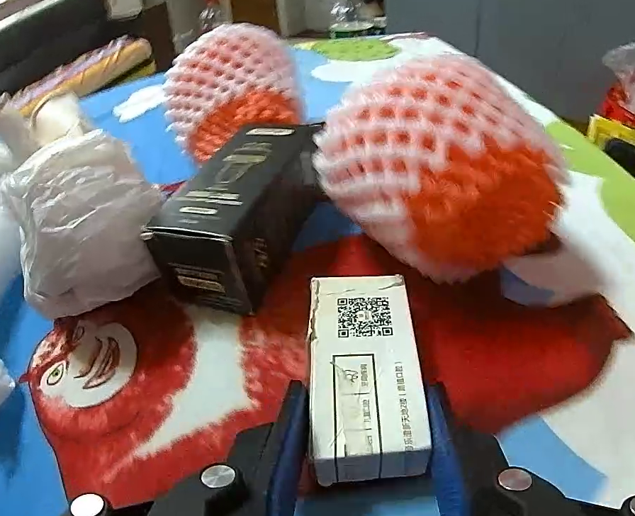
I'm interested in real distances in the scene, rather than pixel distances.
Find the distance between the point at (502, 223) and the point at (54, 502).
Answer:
178mm
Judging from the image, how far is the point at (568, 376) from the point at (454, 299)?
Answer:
51mm
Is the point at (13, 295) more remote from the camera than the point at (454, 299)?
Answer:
yes
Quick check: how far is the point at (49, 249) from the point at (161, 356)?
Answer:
59mm
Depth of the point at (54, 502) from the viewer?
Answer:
112mm
